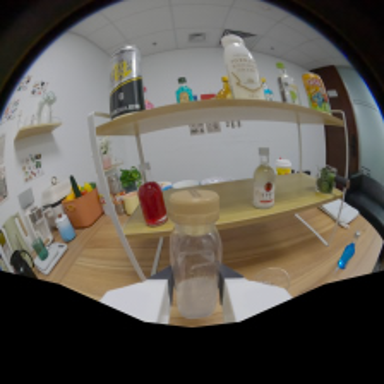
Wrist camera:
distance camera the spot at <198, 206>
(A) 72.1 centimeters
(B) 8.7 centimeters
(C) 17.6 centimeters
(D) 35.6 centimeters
B
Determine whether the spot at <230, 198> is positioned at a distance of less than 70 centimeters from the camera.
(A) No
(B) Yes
B
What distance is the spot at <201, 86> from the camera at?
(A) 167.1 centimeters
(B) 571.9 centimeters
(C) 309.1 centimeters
A
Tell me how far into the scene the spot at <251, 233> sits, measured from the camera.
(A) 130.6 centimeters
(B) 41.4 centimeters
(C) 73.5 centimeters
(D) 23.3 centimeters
B
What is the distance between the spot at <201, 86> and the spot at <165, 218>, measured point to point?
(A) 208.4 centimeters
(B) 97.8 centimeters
A
